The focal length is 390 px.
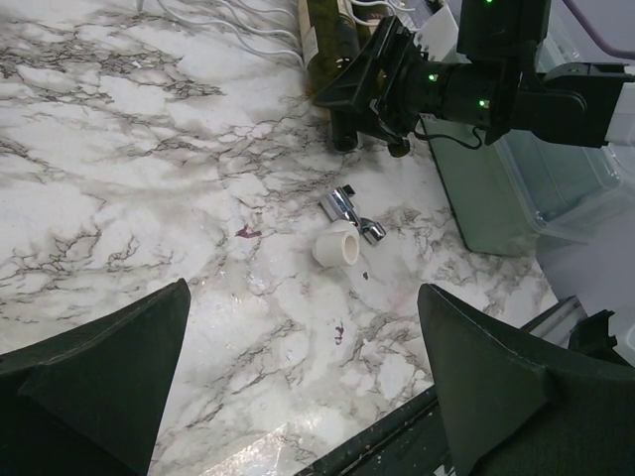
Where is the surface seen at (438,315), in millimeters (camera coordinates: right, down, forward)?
(38, 24, 127)

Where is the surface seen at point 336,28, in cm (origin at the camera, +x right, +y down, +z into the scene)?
(2.0, -26.9, 48.5)

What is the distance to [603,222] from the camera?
554 mm

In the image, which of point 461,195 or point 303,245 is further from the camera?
point 461,195

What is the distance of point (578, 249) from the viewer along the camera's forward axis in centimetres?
72.7

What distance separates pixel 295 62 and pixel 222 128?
190 millimetres

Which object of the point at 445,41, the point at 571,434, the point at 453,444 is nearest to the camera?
the point at 571,434

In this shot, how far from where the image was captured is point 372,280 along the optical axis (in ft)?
1.469

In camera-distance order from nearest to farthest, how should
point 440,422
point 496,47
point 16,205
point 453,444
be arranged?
1. point 453,444
2. point 16,205
3. point 496,47
4. point 440,422

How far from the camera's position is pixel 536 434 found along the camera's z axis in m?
0.070

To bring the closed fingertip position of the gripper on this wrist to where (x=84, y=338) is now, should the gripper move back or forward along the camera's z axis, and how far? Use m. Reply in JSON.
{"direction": "back", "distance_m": 0.059}

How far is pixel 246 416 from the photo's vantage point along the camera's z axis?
0.995 feet

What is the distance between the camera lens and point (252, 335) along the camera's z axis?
0.334 meters

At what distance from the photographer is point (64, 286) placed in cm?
26.7

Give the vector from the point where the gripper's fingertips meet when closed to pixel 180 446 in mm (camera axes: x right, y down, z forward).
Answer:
(-91, 123, 120)

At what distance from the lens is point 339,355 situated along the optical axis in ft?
1.243

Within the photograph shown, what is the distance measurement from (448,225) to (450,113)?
25.5 centimetres

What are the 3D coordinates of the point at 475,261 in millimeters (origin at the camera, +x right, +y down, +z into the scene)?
(239, 29, 598)

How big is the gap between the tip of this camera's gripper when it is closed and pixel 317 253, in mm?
231

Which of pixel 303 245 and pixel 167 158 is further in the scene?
pixel 303 245

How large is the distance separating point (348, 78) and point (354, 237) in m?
0.181

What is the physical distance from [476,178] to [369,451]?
1.328 ft

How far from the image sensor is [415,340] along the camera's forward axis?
0.449 meters

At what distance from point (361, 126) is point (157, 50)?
0.796 feet

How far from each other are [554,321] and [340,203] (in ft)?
1.597

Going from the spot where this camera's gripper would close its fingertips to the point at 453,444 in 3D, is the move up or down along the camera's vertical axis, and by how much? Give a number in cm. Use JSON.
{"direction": "down", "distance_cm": 4.0}

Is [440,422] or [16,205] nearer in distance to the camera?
[16,205]
